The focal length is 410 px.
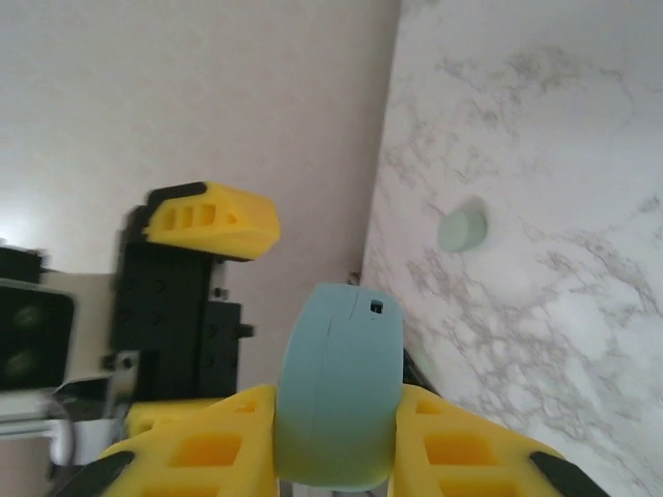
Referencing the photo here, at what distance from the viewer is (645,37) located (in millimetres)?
263

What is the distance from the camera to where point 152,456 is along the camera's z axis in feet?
0.203

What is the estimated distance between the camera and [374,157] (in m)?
0.749

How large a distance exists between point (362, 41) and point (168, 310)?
0.619m

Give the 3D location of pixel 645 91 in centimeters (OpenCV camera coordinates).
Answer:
(20.3, -10.3, 26.2)

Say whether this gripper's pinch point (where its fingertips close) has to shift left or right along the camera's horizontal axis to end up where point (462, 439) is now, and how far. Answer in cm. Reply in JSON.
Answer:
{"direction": "right", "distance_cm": 2.2}

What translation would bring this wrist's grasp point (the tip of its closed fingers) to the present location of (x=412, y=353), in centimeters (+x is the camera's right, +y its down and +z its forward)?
(11.1, 10.4, 46.5)

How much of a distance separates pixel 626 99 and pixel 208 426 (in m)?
0.329

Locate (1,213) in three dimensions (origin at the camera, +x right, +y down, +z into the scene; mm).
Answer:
(-495, -57, 608)

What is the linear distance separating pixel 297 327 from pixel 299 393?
14 millimetres

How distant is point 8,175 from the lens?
1.949 ft

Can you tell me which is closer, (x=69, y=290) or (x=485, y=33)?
(x=69, y=290)

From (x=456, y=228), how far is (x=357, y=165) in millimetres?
359

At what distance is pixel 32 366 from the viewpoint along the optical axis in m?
0.158

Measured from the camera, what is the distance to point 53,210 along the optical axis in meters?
0.627

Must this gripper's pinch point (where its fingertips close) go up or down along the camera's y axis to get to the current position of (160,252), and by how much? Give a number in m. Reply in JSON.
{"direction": "up", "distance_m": 0.035}

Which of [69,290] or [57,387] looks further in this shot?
[69,290]

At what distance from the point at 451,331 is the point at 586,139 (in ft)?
0.819

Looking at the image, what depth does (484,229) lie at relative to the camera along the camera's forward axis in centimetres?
41.4

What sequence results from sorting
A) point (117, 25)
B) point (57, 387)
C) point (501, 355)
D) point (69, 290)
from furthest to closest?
1. point (117, 25)
2. point (501, 355)
3. point (69, 290)
4. point (57, 387)

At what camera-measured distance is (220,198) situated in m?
0.172

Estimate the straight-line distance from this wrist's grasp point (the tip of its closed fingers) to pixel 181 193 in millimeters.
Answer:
129

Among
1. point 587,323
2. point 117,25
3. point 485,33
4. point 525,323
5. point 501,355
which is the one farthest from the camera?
point 117,25

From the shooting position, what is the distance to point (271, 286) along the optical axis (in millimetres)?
780

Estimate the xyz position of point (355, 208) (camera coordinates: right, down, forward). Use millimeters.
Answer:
(46, -81, 773)

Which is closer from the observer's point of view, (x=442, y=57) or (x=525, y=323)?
(x=525, y=323)

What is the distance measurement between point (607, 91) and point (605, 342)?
17.7cm
